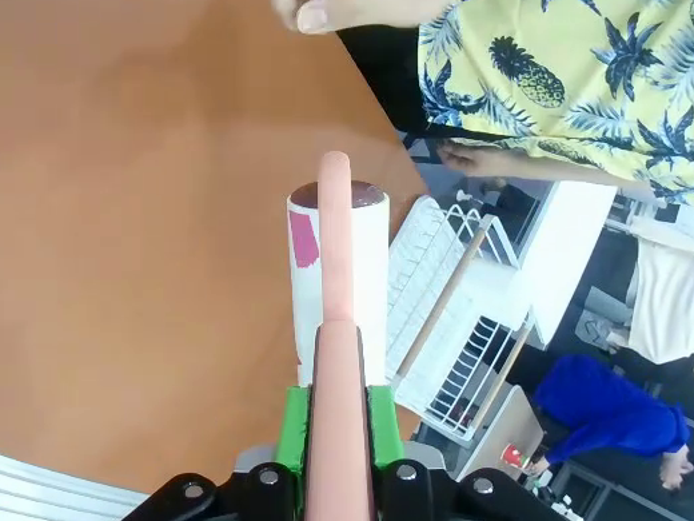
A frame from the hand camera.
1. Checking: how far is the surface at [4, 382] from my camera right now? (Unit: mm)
364 millimetres from the camera.
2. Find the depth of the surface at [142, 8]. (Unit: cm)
It's roughly 36.5 centimetres from the lens.
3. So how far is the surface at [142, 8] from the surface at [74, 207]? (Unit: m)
It comes to 0.188 metres.
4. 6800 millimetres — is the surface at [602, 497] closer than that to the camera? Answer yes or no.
yes
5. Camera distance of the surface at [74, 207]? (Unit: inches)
Around 15.0 inches.
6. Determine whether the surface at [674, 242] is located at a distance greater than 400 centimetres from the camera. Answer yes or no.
no
